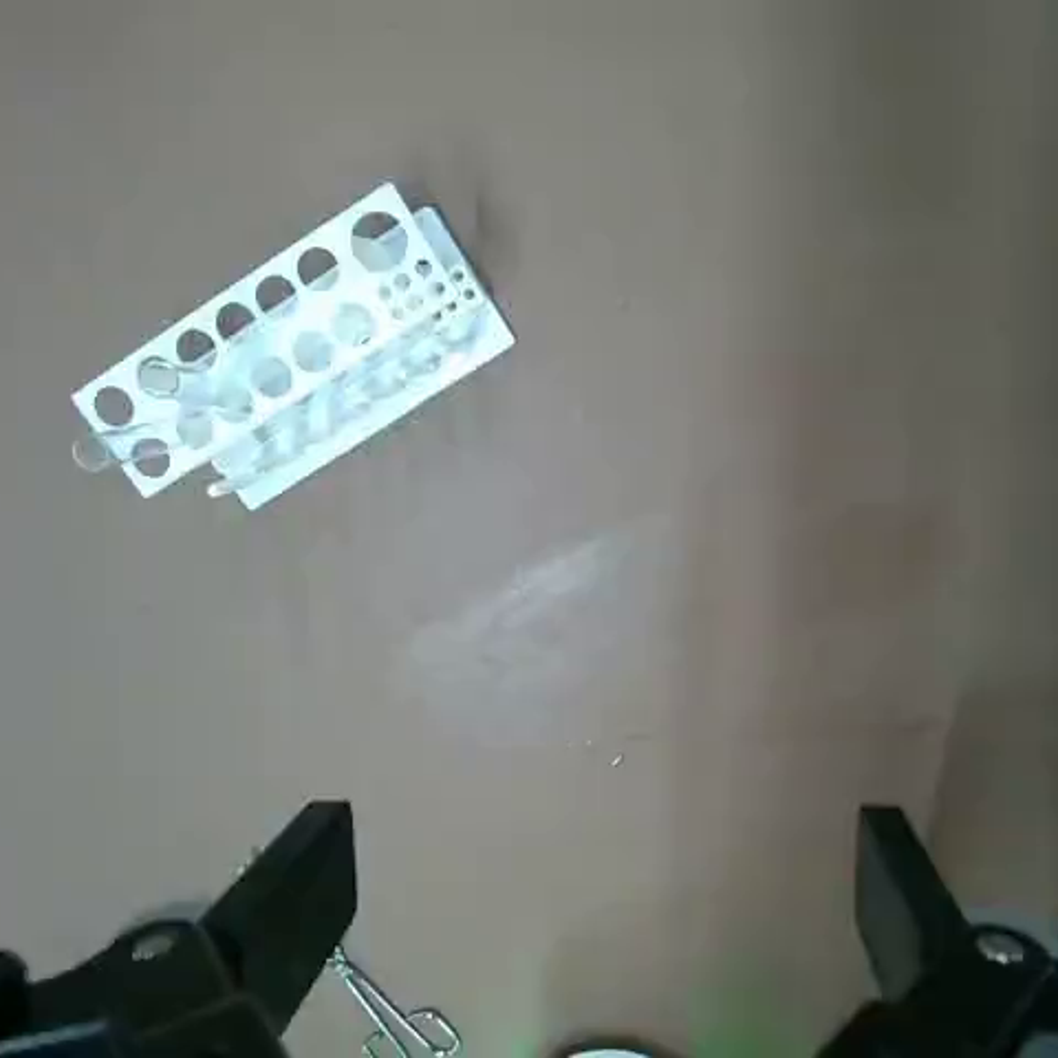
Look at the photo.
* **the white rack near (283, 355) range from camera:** 47.4 centimetres.
